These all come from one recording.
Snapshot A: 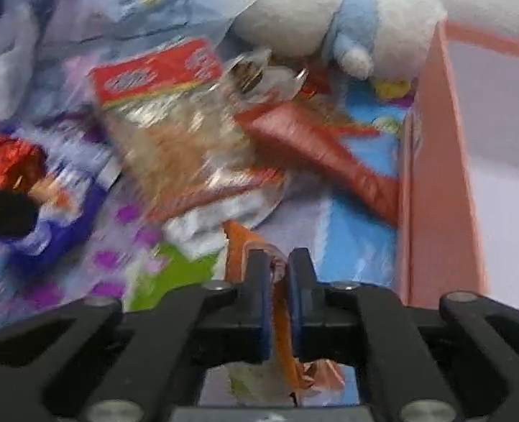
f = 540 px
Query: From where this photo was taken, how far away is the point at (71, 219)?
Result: Approx. 287 millimetres
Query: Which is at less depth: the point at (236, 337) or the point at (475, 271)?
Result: The point at (236, 337)
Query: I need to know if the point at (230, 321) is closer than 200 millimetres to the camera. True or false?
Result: True
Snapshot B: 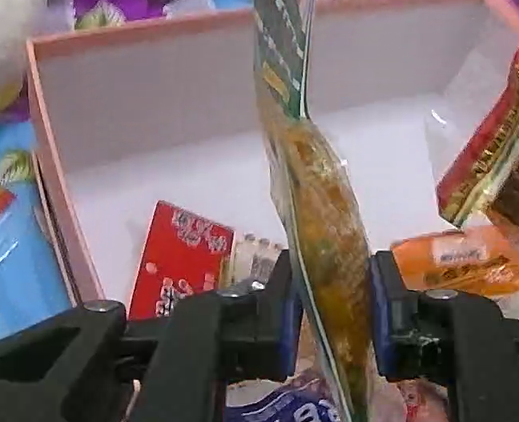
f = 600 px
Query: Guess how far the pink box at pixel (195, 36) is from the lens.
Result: Approx. 323 millimetres
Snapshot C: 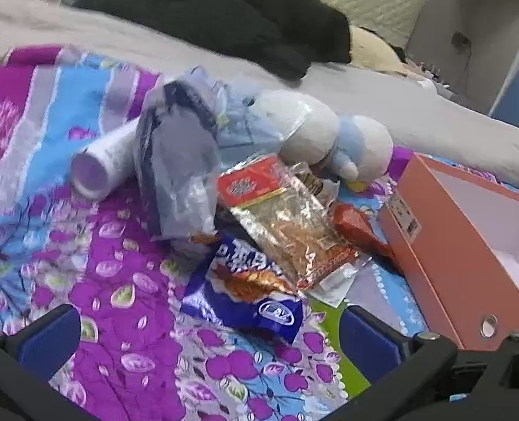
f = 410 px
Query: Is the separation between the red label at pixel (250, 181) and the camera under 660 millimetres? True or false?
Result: True
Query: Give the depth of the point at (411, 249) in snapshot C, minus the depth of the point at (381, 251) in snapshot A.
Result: 148 millimetres
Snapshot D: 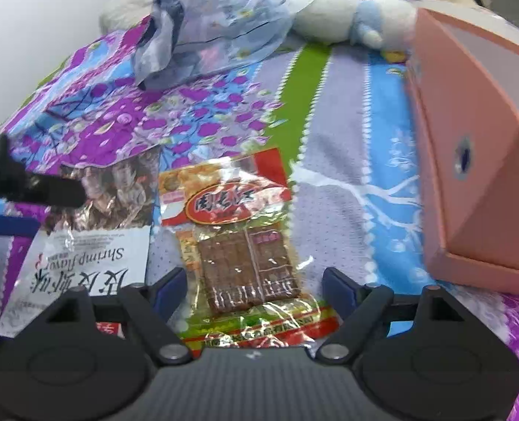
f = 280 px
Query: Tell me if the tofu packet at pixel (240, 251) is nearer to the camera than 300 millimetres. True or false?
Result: True
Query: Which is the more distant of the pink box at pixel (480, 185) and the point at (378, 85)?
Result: The point at (378, 85)
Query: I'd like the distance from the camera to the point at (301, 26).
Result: Approx. 357 millimetres
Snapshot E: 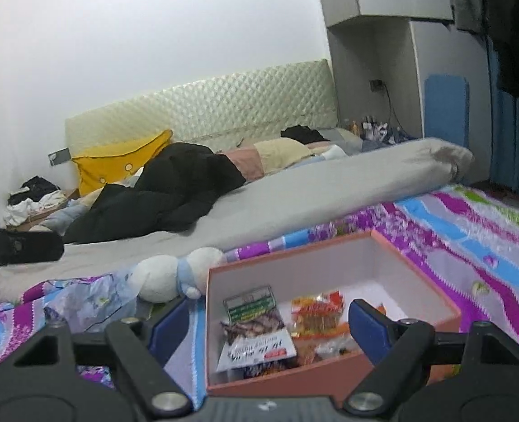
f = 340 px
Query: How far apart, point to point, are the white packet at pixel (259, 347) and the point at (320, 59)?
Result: Approx. 2121 millimetres
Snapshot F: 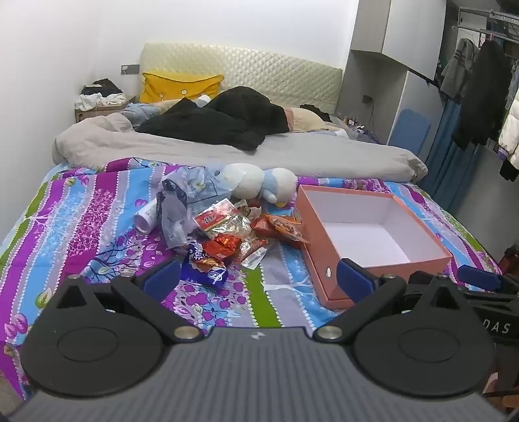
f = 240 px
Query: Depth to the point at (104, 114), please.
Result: Approx. 1447 millimetres
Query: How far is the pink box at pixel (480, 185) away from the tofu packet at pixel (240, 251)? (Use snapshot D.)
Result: Approx. 143 millimetres
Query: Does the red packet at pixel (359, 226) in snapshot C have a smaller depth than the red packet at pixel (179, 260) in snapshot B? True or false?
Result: False
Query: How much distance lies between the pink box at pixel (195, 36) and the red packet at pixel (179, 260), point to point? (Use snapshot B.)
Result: Approx. 123 millimetres
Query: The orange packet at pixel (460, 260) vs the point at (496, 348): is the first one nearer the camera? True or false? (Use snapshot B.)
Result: False
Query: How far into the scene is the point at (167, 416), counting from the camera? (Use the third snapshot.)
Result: Approx. 249 millimetres
